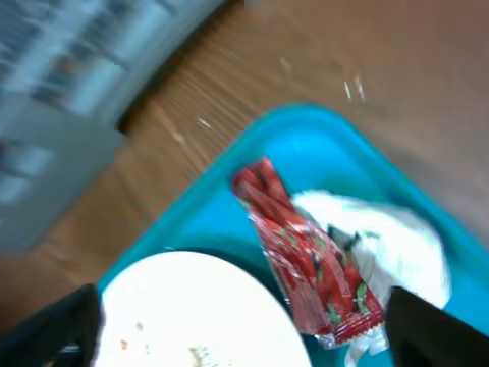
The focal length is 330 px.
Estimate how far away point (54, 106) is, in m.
0.228
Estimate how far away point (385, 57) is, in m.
0.239
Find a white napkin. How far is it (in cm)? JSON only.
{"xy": [397, 253], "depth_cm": 18.8}
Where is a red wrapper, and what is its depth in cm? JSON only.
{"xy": [336, 309], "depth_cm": 19.2}
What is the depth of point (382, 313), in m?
0.176
